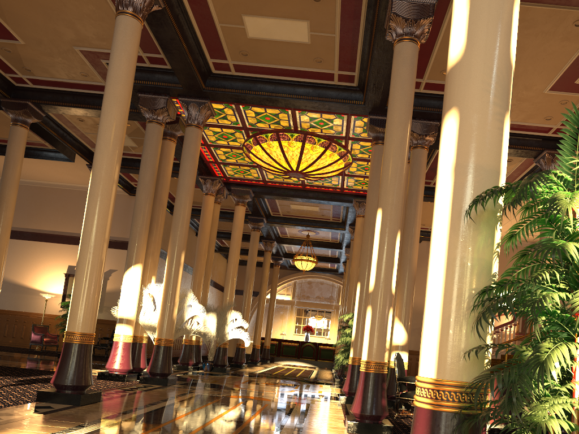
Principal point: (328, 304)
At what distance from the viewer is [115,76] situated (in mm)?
6723

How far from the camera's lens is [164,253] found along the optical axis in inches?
782

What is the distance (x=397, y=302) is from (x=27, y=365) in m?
8.36

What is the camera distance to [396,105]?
6707 mm

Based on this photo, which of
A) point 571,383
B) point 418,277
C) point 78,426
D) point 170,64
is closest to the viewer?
point 571,383

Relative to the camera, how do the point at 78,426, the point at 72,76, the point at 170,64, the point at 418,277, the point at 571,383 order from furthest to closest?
1. the point at 418,277
2. the point at 72,76
3. the point at 170,64
4. the point at 78,426
5. the point at 571,383

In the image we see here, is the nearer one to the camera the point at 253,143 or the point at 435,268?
the point at 435,268

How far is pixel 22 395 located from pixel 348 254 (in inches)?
695

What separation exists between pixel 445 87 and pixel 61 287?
19.0 m

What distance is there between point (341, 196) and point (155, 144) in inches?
285

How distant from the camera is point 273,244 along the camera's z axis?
23.3 m

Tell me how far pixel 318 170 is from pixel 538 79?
226 inches

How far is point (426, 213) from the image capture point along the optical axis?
17.6 m

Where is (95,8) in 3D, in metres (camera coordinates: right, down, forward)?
(-3.90, -4.87, 8.09)

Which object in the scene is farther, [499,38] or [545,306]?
[499,38]

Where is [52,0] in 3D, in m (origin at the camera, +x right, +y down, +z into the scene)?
(-4.55, -4.94, 8.00)

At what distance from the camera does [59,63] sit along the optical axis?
32.4 ft

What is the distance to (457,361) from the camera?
91.4 inches

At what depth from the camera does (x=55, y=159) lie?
14.9 metres

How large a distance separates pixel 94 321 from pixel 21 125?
735cm

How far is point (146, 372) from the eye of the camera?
10.7 meters

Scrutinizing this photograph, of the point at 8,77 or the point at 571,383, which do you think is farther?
the point at 8,77

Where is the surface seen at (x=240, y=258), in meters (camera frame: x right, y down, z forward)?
(-5.54, -2.89, 30.86)
